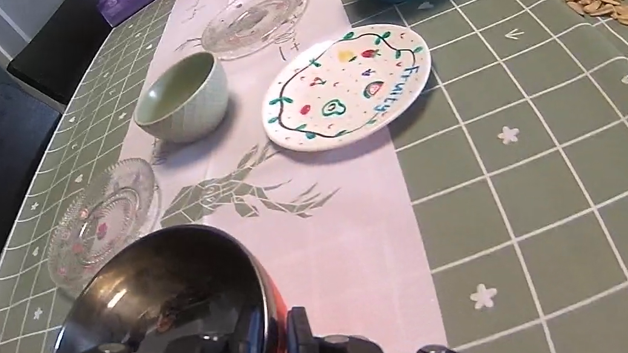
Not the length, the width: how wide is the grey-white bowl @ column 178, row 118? 8.7cm.
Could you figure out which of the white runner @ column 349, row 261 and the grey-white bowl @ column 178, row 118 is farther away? The grey-white bowl.
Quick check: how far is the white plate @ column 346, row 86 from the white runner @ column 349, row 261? 15.5cm.
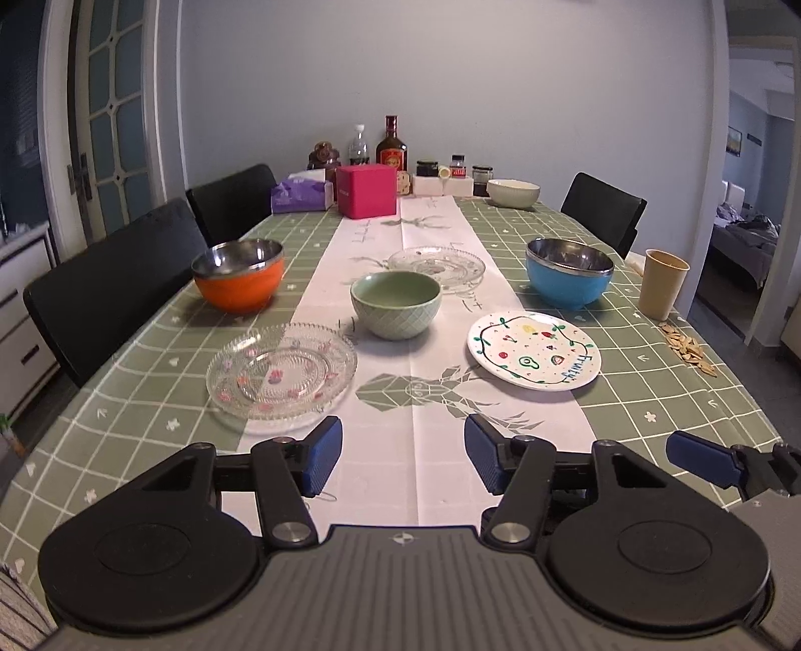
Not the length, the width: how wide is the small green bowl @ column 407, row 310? 8.5cm.
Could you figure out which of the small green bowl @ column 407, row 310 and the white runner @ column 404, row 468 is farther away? The small green bowl.
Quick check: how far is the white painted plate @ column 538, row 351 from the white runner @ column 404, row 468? 20.0cm.
